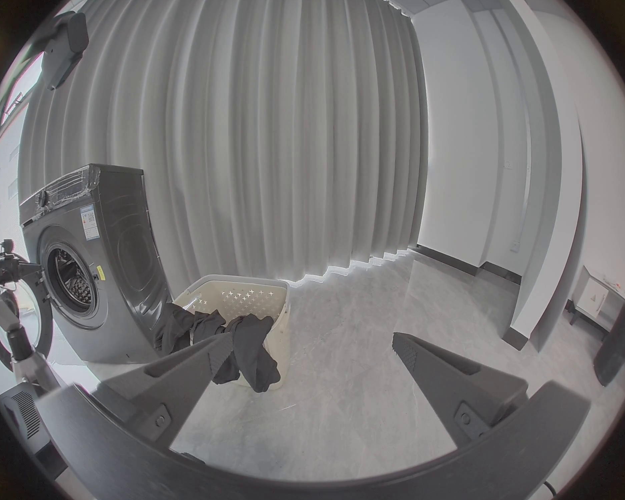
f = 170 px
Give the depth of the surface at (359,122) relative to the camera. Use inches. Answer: 40.2
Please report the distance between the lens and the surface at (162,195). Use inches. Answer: 28.1
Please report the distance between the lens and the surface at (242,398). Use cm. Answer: 48.8
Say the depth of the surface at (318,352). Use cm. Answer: 70.7
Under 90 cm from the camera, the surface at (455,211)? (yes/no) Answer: No.
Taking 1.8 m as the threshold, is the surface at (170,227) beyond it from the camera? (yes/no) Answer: No.
